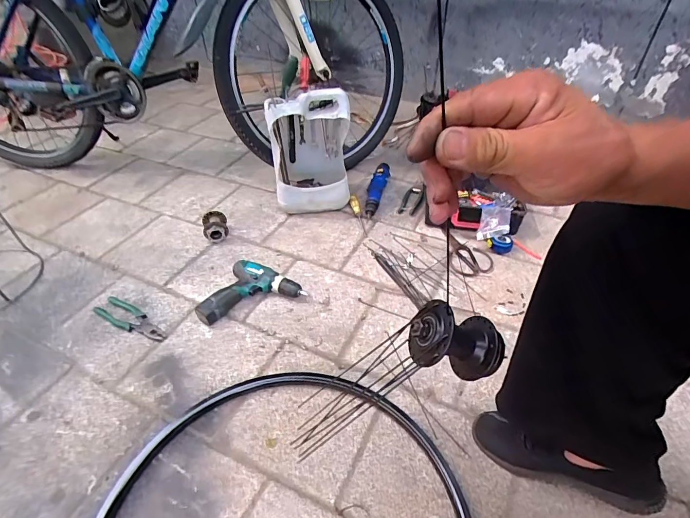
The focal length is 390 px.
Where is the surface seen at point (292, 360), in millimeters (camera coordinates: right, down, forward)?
(-111, 214, 826)

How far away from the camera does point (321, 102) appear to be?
109.0cm

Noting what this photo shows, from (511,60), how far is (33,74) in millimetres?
1680

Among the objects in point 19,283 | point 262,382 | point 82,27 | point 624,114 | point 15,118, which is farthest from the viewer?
point 624,114

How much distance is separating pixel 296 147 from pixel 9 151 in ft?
3.28

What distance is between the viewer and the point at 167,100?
67.30 inches

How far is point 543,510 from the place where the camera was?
2.010 ft

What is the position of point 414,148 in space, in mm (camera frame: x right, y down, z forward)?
(44, -69, 246)

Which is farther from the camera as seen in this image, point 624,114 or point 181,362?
point 624,114

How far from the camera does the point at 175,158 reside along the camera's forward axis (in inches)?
55.85

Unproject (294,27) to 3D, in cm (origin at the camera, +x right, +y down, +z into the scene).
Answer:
(-13.9, -62.9, 106.3)

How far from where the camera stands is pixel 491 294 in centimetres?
96.8

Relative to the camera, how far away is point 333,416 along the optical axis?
73.8 cm

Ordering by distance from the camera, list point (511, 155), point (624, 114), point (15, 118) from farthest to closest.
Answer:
point (624, 114) > point (15, 118) > point (511, 155)

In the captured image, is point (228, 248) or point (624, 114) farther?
point (624, 114)

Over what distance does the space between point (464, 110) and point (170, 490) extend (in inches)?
28.35

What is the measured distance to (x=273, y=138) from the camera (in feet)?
3.51

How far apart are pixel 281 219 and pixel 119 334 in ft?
1.74

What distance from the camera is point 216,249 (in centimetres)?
107.7

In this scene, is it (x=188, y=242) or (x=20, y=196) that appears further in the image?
(x=20, y=196)

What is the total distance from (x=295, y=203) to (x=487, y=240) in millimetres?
561

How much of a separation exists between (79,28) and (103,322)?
2.861ft

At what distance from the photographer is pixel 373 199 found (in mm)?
1231
